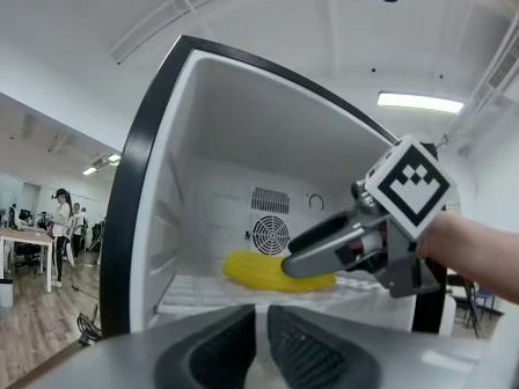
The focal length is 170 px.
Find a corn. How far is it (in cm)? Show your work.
Pixel: (264, 272)
Edge pixels: (224, 264), (333, 286)
Span in pixels = sqrt((333 - 224)**2 + (286 - 264)**2) = 111 px
Actual span ~ 16.2 cm
Distance from the camera = focal length * actual span / span in pixels = 170 * 16.2 / 111 = 24.8 cm
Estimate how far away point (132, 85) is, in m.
1.99
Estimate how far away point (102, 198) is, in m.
3.33
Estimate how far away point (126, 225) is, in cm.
10.0
